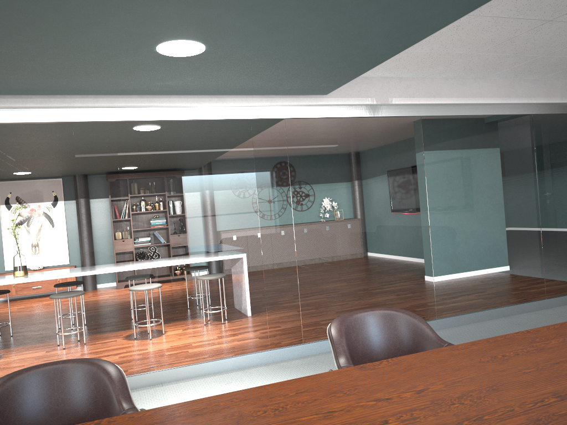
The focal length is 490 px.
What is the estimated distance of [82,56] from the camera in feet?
8.18

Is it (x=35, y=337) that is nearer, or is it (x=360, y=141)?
(x=360, y=141)

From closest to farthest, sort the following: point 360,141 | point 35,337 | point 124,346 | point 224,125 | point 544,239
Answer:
point 124,346
point 224,125
point 360,141
point 544,239
point 35,337

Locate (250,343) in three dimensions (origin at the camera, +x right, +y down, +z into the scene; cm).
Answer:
(-25, 100, 374)

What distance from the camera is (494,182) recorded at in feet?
14.9

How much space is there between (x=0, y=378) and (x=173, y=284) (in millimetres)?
2108

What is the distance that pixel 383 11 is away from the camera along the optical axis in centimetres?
222

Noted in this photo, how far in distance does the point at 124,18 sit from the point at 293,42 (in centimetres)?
87

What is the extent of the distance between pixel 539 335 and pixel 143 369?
8.90ft

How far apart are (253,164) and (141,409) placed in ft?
8.28

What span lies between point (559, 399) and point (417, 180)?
3.29 m

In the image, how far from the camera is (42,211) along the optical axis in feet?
28.0

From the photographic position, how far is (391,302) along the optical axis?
4157 mm

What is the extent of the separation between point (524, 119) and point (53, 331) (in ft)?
17.8

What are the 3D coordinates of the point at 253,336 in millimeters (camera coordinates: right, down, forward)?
(-226, 948, 3744)

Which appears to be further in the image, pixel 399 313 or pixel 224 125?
pixel 224 125

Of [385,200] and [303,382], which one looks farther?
[385,200]

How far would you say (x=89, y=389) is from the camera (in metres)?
1.49

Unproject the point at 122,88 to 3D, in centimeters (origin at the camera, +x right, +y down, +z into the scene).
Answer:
(-104, -80, 318)

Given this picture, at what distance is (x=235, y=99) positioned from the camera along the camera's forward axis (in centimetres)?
363

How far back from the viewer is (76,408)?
4.87 feet

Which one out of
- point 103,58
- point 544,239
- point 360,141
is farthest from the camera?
point 544,239

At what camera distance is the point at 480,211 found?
14.7 feet
